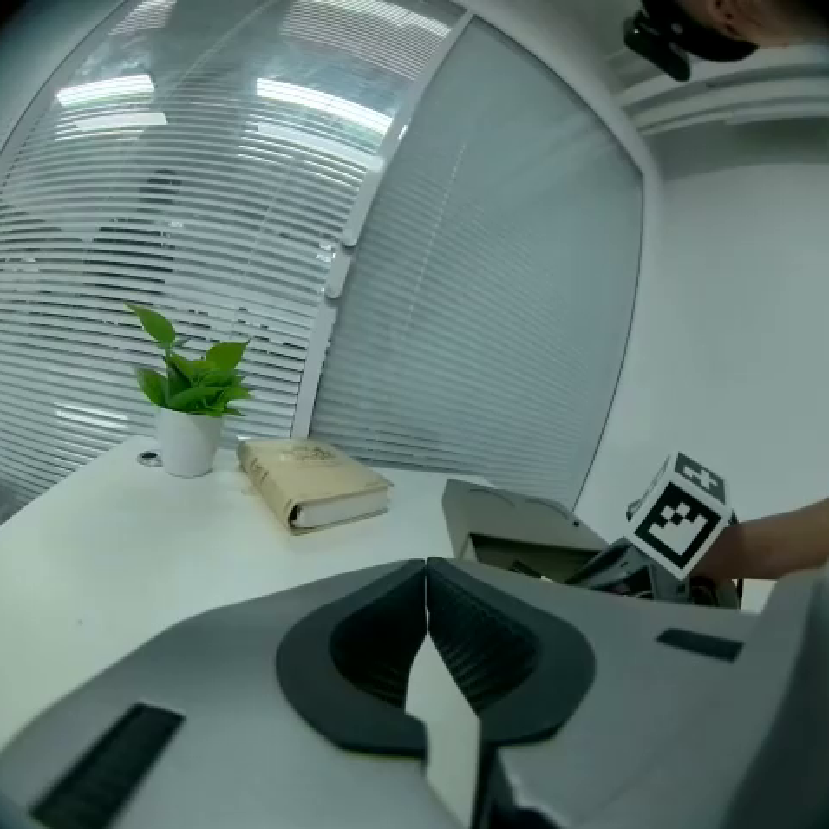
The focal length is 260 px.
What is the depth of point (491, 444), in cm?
71.4
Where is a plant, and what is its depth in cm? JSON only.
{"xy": [203, 387], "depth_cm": 28.3}
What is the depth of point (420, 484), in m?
0.53
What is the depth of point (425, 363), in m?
0.56
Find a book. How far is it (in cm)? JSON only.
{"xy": [311, 483], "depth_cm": 30.2}
